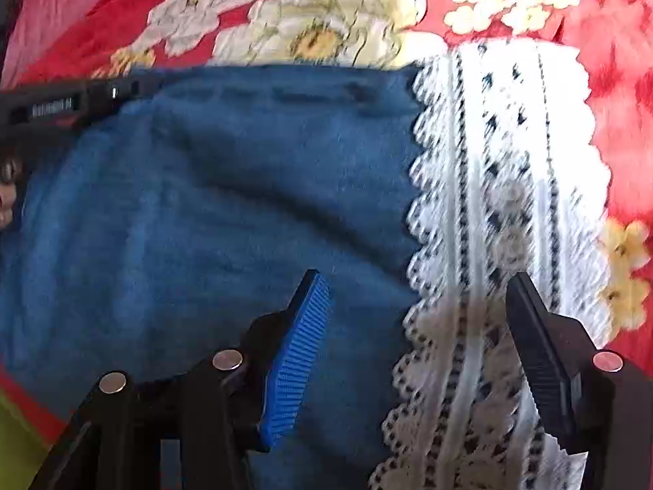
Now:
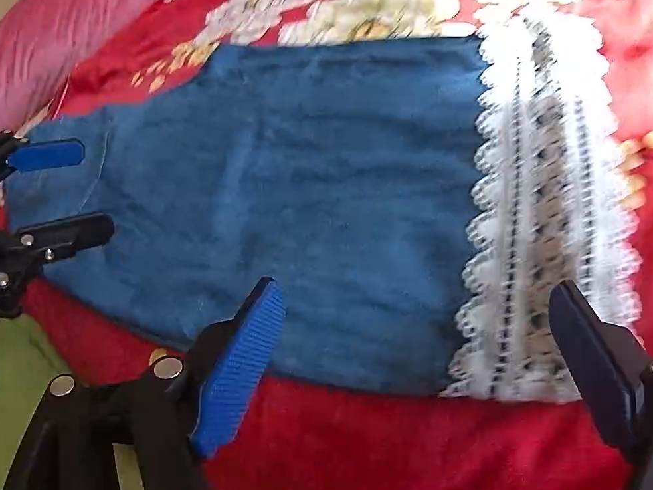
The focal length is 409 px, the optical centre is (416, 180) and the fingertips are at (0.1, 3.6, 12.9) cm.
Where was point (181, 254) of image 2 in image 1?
[81, 328]
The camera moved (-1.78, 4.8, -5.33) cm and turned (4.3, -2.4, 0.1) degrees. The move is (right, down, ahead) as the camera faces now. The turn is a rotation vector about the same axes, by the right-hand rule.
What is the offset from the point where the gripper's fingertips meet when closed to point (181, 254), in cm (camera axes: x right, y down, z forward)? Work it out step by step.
Match in image 1: (81, 328)
Lens distortion: too large to triangulate
Depth ≈ 20.0 cm
Right of the camera ≈ -13.3 cm
Down from the camera ≈ 4.2 cm
From the fingertips = (right, down, depth) - fingertips = (-13.3, 4.2, 20.0) - (0.1, 3.6, 12.9) = (-13.4, 0.6, 7.1) cm
Would closing now pinch that exact spot? no
